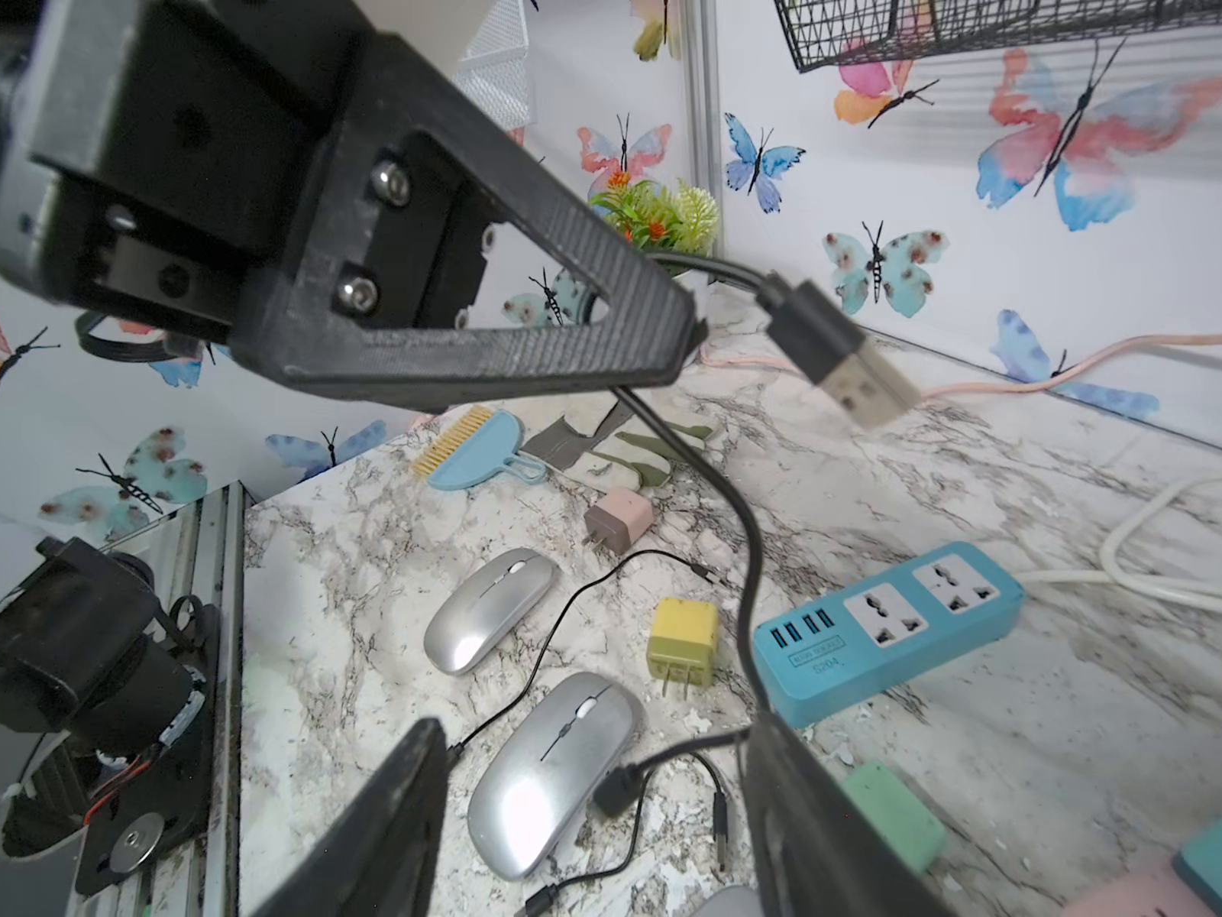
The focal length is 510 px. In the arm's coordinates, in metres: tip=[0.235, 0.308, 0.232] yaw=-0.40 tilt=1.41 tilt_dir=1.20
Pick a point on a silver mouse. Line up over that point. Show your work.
Silver mouse: at (544, 785)
Spot straight below the gripper: below the picture
Error right in the picture ≈ -0.060 m
Error up in the picture ≈ 0.083 m
Picture right, in the arm's axes = (cos(yaw), sin(yaw)) = (cos(-0.40), sin(-0.40)) = (0.921, -0.389)
Picture up, in the arm's axes = (-sin(yaw), cos(yaw)) = (0.389, 0.921)
Move = error right · picture right + error up · picture up = -0.060 · (0.921, -0.389) + 0.083 · (0.389, 0.921) = (-0.023, 0.100) m
Target = tip + move = (0.235, 0.308) + (-0.023, 0.100) = (0.212, 0.408) m
Length of the move = √((-0.023)² + 0.100²) = 0.103 m
Already lined up (within 0.02 m)? 0.103 ≥ 0.02, so no
